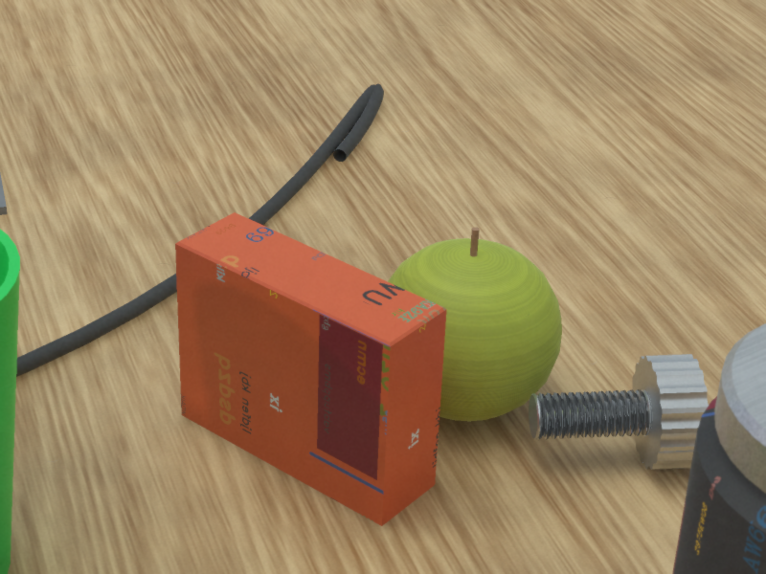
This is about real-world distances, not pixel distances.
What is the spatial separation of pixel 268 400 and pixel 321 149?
221 millimetres

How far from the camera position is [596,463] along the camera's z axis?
0.550m

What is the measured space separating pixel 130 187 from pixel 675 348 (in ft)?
0.812

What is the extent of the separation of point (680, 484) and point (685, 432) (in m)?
0.025

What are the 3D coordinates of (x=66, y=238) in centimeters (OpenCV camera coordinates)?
(-13.0, -2.0, 66.5)

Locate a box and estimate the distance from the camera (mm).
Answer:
(310, 364), 508 mm

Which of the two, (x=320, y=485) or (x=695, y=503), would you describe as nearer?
(x=695, y=503)

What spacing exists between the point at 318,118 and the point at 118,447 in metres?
0.264

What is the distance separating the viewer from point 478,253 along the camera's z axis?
0.548m

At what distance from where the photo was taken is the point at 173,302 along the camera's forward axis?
0.626m

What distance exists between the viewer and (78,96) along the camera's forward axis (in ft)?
2.556

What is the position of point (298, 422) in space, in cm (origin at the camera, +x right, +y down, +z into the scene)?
(-2.7, 4.4, 52.3)

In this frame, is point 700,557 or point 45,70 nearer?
point 700,557

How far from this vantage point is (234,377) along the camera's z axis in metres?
0.536

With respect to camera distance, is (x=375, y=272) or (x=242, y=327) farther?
(x=375, y=272)

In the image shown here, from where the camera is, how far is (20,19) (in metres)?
0.855

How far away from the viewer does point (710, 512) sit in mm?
368

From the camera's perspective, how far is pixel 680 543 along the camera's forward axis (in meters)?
0.392
